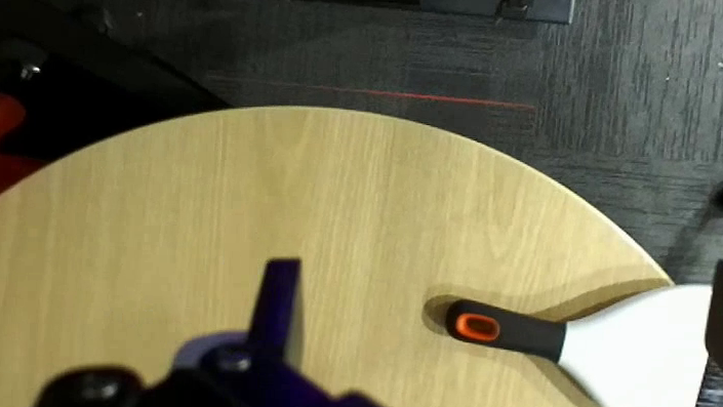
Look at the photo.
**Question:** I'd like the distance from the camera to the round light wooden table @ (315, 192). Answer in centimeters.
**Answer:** Approximately 67.1 cm.

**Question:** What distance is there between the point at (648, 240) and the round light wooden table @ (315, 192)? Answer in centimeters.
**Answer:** Approximately 100.8 cm.

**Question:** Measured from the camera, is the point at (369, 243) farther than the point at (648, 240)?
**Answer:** No.

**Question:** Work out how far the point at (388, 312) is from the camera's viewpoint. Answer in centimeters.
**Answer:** Approximately 68.4 cm.

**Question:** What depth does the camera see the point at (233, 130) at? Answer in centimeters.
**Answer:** Approximately 66.5 cm.

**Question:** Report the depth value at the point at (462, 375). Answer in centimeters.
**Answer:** Approximately 69.1 cm.

